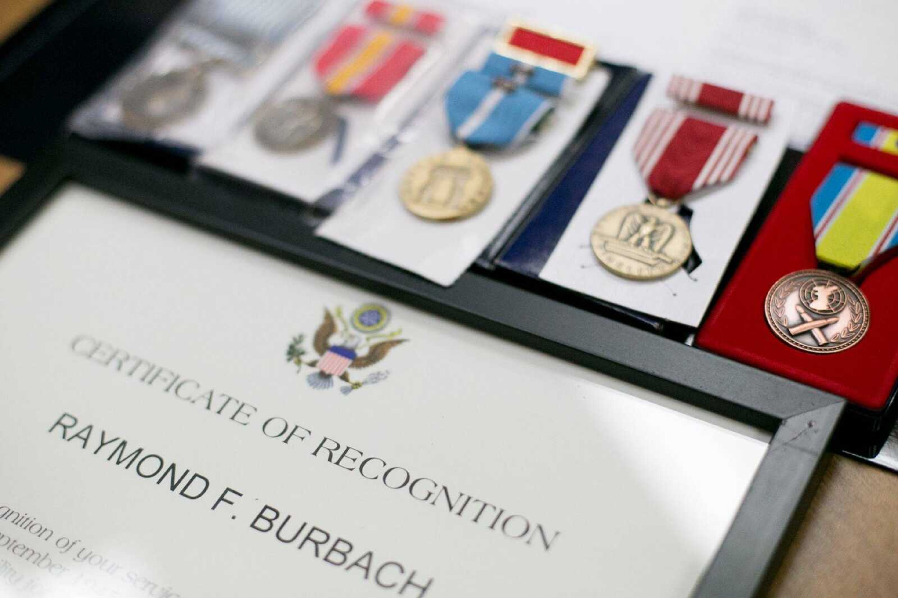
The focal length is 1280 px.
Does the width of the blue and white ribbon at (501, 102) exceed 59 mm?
no

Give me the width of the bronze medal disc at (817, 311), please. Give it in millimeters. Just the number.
31

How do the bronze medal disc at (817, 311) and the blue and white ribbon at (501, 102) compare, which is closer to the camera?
bronze medal disc

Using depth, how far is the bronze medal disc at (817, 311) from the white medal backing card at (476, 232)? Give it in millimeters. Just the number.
106

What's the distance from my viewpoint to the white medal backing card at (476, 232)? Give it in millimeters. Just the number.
404

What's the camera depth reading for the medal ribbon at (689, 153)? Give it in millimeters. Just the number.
405

